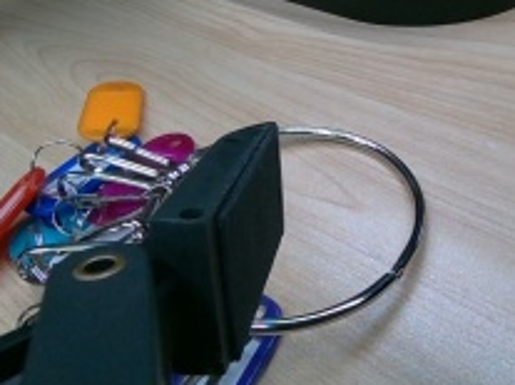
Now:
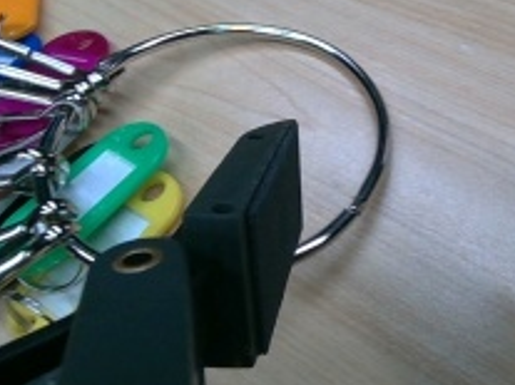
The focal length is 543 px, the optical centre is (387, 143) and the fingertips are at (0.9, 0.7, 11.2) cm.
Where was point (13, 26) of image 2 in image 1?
[121, 129]
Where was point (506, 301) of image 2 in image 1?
out of view
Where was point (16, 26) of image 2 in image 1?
[123, 129]
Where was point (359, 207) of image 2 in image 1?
[397, 272]
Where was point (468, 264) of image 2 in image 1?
[494, 324]
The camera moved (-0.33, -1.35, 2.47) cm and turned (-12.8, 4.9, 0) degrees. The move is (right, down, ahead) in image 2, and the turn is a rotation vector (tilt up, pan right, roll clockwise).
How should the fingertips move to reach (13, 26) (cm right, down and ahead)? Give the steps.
In image 1: (121, 129)
Lens distortion: small
With the camera's turn undone = (121, 129) rotated by (12.8, -4.9, 0) degrees = (51, 1)
Shift in x = 51 - 13 = 38 px
Pixels from centre = 51 - 387 = -336 px
Depth = (focal length * move right - pixels from centre * move ahead) / shift = (543 * (-0.33) - (-336) * 2.47) / 38 = (-179.19 - (-829.92)) / 38 = 650.73 / 38 = 17.1 cm
Right of the camera ~ -11.9 cm
Down from the camera ~ -3.8 cm
Offset = (right, down, depth) - fingertips = (-11.9, -3.8, 17.1) - (0.9, 0.7, 11.2) = (-12.8, -4.5, 5.9) cm
Would the fingertips close on that exact spot? no
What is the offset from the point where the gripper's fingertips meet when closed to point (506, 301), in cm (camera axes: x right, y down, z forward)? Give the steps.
In image 1: out of view, so can't triangulate
Estimated depth ~ 12.2 cm
Right of the camera = (x - centre x) * depth / focal length = (506 - 387) * 12.2 / 543 = 2.7 cm
Down from the camera = (y - centre y) * depth / focal length = (301 - 143) * 12.2 / 543 = 3.5 cm
Offset = (right, down, depth) - fingertips = (2.7, 3.5, 12.2) - (0.9, 0.7, 11.2) = (1.8, 2.8, 1.0) cm
Would the fingertips close on that exact spot? no
